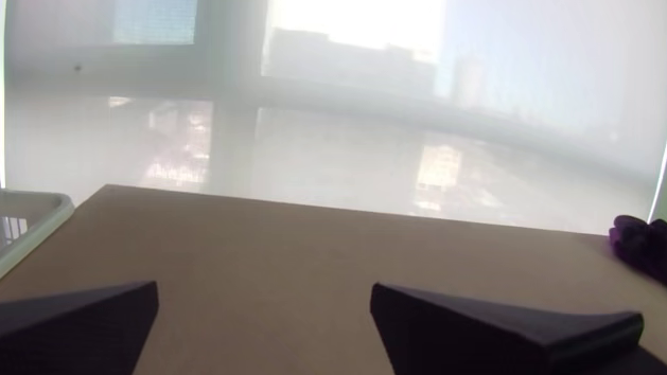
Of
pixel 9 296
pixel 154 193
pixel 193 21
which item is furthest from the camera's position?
pixel 193 21

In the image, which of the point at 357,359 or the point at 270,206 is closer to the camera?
the point at 357,359

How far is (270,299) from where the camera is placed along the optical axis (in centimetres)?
30.4

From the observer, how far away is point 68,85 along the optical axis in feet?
1.829

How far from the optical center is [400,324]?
0.093 m

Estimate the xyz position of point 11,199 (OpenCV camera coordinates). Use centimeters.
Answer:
(-47.2, 1.4, 38.6)

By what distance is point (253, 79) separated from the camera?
0.617 meters

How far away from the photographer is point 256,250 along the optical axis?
0.379m

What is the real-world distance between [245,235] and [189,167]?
307mm

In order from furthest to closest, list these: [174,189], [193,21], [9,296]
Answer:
[174,189] > [193,21] > [9,296]

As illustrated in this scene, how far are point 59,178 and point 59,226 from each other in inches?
15.05

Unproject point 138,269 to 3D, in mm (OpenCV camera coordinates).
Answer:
(-180, 77, 301)

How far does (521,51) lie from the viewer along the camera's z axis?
2.189 feet

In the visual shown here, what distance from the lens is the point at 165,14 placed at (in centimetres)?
55.4

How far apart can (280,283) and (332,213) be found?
0.644 ft

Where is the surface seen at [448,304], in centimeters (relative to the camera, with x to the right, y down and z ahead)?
(2.7, 2.6, 7.7)

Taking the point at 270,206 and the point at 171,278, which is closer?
the point at 171,278

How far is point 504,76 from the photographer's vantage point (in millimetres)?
678

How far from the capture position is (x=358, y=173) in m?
0.697

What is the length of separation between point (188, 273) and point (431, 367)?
28.6 centimetres

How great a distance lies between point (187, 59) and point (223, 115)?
0.406 ft

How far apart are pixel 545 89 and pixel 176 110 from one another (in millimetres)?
773
